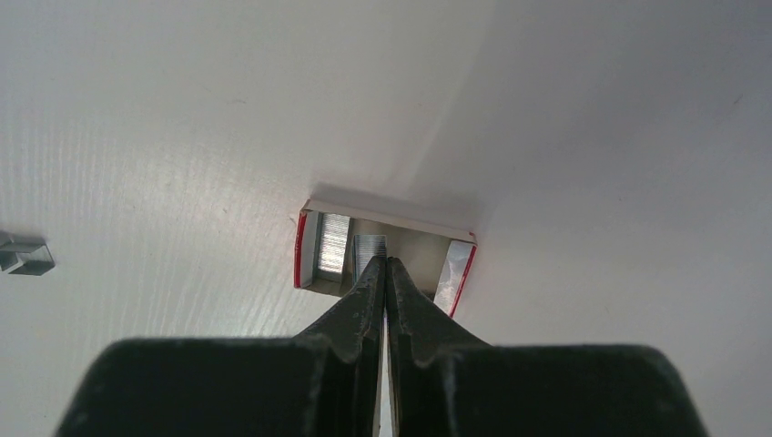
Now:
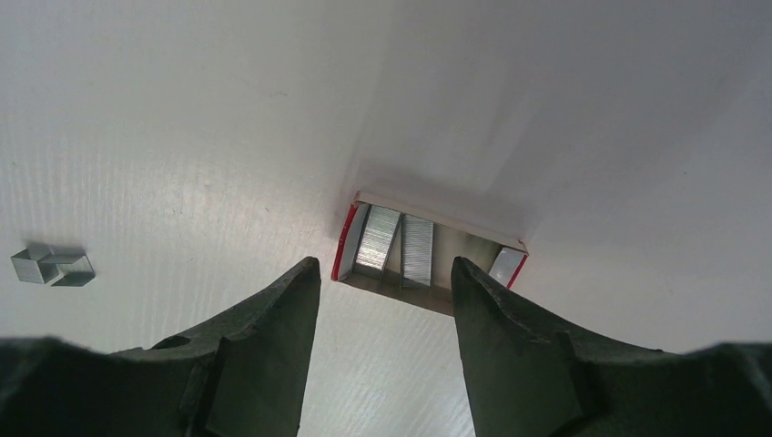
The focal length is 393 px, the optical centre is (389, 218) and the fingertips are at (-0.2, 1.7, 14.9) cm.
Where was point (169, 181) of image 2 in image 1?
[130, 178]
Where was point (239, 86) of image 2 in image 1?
[199, 91]
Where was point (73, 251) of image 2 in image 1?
[32, 241]
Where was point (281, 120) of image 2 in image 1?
[239, 127]
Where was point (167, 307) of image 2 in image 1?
[125, 300]
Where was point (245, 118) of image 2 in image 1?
[204, 123]
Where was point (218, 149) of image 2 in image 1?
[178, 151]
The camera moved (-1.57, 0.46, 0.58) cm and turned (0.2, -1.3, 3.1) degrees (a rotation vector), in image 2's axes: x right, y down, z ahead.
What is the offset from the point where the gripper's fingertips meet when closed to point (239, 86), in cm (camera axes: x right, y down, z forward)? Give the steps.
Same point in image 1: (199, 91)
Lens distortion: small
Corrected for the turn = (199, 91) rotated by (-0.2, 1.3, -3.1) degrees = (204, 104)
Shift in x = 204 - 239 = -35 px
Pixels from centre = 204 - 389 = -185 px
Depth = (focal length · move right - pixels from centre · move ahead) / shift = (393 · (-1.57) - (-185) · 0.58) / (-35) = (-617.01 - (-107.3)) / (-35) = -509.71 / (-35) = 14.6 cm
Right of the camera = (x - centre x) · depth / focal length = (239 - 389) · 14.6 / 393 = -5.6 cm
Down from the camera = (y - centre y) · depth / focal length = (86 - 218) · 14.6 / 393 = -4.9 cm
Offset = (right, down, depth) - fingertips = (-5.6, -4.9, 14.6) - (-0.2, 1.7, 14.9) = (-5.4, -6.6, -0.3) cm
Between the fingers? no
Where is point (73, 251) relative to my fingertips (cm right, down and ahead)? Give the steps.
Same point in image 1: (32, 241)
Lens distortion: small
Corrected for the turn = (32, 241) rotated by (-0.2, 1.3, -3.1) degrees = (50, 261)
Shift in x = 50 - 73 = -23 px
Pixels from centre = 50 - 389 = -339 px
Depth = (focal length · move right - pixels from centre · move ahead) / shift = (393 · (-1.57) - (-339) · 0.58) / (-23) = (-617.01 - (-196.62)) / (-23) = -420.39 / (-23) = 18.3 cm
Right of the camera ≈ -15.0 cm
Down from the camera ≈ 1.6 cm
Offset = (right, down, depth) - fingertips = (-15.0, 1.6, 18.3) - (-0.2, 1.7, 14.9) = (-14.8, -0.1, 3.4) cm
Between the fingers? no
